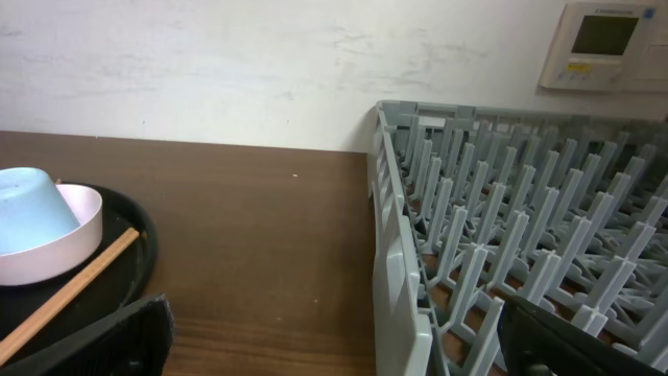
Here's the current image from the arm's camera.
From the camera's view, the hand is located, with respect to the light-blue cup, on the right.
to line up with the gripper, the bowl near (31, 265) should go in the frame to the right.
